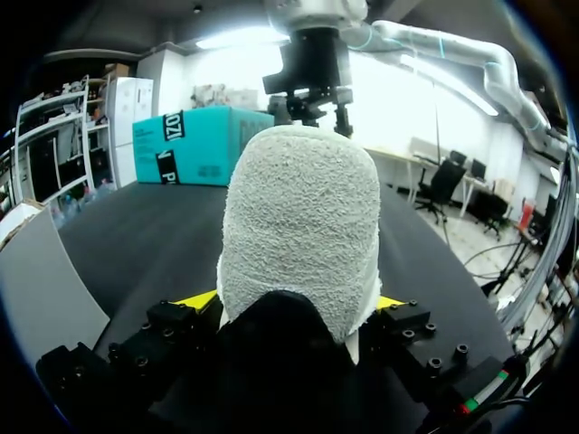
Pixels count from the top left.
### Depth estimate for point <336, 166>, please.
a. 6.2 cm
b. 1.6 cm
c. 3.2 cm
a

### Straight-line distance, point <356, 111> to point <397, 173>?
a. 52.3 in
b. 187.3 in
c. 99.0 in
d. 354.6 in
a

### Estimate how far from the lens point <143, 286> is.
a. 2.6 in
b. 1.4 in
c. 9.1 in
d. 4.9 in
d

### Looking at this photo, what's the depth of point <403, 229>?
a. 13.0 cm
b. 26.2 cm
b

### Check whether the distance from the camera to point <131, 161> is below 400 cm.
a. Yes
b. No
a

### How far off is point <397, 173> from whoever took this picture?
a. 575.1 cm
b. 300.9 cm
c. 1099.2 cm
b

